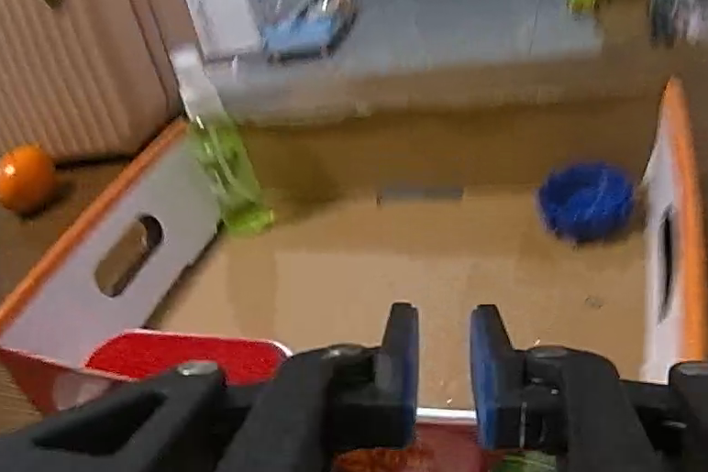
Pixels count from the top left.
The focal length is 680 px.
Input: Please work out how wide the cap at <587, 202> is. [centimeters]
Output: That'd be about 5.3cm.
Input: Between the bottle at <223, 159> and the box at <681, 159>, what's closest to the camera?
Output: The box is closest.
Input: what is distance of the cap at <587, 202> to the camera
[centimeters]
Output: About 36.4cm from the camera.
